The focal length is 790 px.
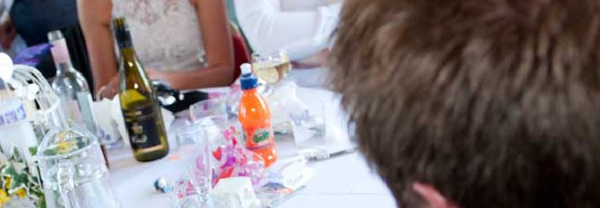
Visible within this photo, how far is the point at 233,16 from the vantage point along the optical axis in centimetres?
695

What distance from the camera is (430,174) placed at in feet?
2.26

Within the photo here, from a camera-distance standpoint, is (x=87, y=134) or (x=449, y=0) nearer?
(x=449, y=0)

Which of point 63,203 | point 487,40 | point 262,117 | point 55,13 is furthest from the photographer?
point 55,13

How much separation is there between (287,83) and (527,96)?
1333mm

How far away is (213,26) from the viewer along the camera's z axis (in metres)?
2.83

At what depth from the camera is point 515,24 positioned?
618 mm

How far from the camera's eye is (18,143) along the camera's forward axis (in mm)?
1609

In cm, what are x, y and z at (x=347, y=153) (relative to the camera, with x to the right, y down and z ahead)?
(10, 11, 172)

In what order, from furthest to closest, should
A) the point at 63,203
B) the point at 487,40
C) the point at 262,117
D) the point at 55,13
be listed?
the point at 55,13
the point at 262,117
the point at 63,203
the point at 487,40

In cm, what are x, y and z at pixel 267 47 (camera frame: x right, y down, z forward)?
(-12, -20, 289)

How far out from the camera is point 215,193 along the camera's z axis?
1.38 metres

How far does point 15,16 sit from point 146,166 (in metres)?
2.37

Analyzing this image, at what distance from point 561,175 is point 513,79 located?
91 millimetres

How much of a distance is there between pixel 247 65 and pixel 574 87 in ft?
3.83

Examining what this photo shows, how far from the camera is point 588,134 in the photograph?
2.06ft

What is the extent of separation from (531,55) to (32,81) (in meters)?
1.40

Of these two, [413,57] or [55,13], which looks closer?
[413,57]

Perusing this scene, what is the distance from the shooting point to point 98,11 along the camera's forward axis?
9.87 ft

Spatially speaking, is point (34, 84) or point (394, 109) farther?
point (34, 84)

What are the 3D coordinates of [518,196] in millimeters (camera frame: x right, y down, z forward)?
(173, 75, 663)

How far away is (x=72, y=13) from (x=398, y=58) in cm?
349

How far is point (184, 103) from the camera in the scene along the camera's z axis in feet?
7.10
